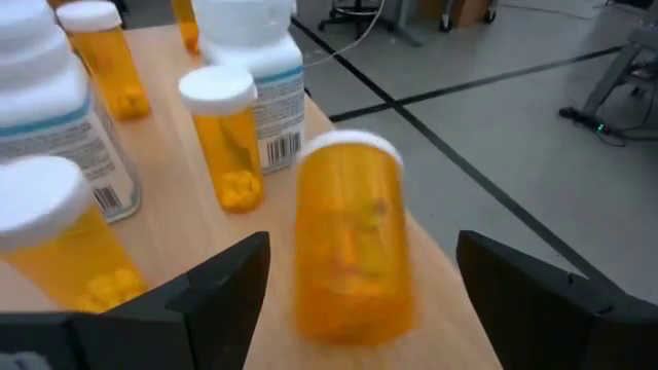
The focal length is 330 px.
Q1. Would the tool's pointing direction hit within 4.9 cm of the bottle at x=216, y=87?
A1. No.

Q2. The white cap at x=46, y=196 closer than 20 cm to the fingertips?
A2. Yes.

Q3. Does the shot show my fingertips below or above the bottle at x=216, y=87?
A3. Below.

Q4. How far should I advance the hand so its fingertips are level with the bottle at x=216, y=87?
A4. 2.7 cm.

